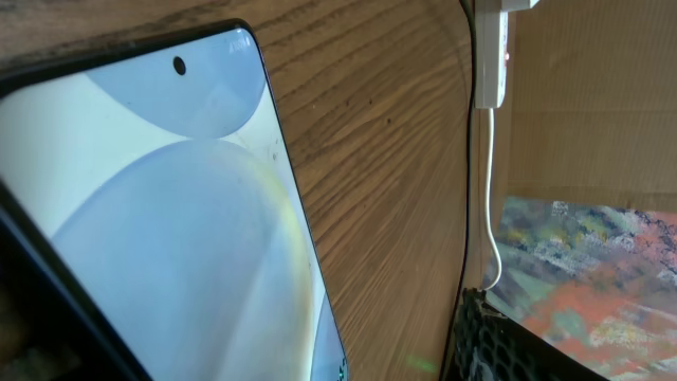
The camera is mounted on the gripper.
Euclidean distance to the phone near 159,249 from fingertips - 5 cm.
